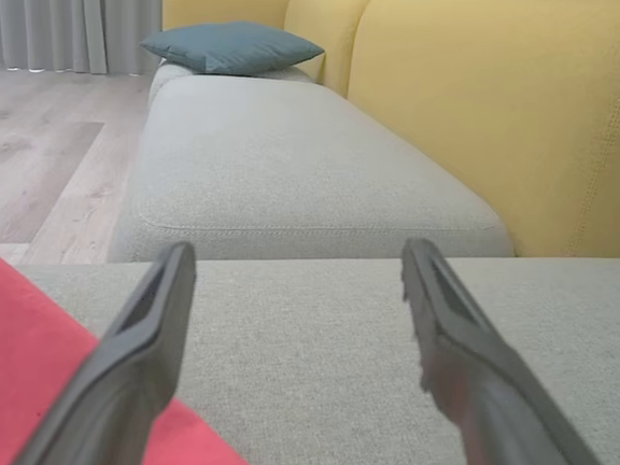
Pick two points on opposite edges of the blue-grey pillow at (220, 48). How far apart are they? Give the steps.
Actual span ≈ 62.3 cm
Opposite edges: (144, 48), (322, 48)
Span in pixels = 322 − 144 = 178 px
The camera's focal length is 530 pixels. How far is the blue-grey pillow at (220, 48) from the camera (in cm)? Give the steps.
Depth = focal length × actual span ÷ span in pixels = 530 × 62.3 ÷ 178 = 185.5 cm
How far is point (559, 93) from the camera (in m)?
0.72
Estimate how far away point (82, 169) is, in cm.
176.8
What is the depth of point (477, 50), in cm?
93.9
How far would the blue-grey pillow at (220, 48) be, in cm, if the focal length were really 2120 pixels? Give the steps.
Depth = focal length × actual span ÷ span in pixels = 2120 × 62.3 ÷ 178 = 742.0 cm
